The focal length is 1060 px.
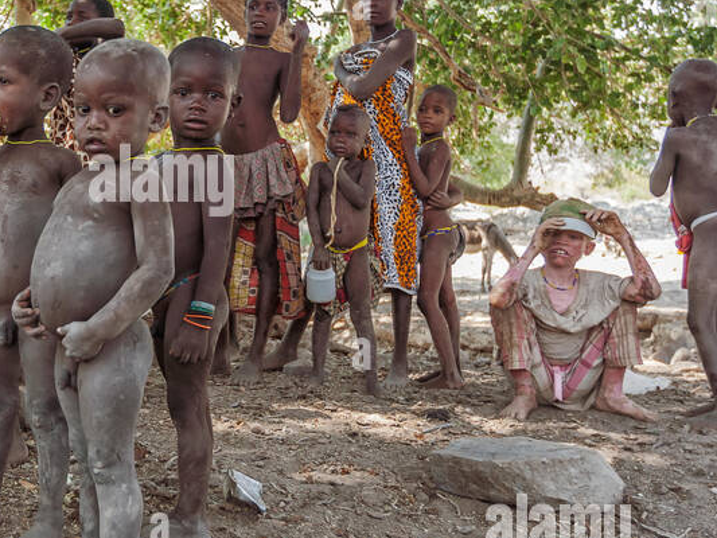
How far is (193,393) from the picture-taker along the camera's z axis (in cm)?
318

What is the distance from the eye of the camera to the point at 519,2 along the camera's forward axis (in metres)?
7.69

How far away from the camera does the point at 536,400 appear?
5430 millimetres

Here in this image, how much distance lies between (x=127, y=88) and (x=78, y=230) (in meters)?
0.38

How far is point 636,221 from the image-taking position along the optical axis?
24.0m

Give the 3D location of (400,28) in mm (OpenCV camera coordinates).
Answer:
(211, -1310, 5877)

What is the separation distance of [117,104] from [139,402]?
75 centimetres

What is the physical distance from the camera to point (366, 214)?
19.6 ft

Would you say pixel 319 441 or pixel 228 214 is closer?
pixel 228 214

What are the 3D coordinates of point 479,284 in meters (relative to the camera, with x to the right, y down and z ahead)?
(1.46, 0.19, 13.86)

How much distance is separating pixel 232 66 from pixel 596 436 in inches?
105

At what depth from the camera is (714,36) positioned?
7.48 metres

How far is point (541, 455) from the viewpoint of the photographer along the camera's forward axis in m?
3.88

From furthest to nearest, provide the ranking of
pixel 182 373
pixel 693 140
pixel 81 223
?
1. pixel 693 140
2. pixel 182 373
3. pixel 81 223

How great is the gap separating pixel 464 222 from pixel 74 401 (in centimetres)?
786

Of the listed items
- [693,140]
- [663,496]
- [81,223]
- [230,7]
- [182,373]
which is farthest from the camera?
[230,7]

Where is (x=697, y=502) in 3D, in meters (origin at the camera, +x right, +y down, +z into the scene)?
(1.18, 0.83, 4.11)

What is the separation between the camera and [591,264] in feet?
60.3

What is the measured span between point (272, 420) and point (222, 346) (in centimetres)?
114

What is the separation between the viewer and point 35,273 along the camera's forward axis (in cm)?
264

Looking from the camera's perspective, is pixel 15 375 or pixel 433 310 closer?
pixel 15 375

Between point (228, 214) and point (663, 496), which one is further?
point (663, 496)

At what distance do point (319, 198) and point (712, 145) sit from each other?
76.4 inches
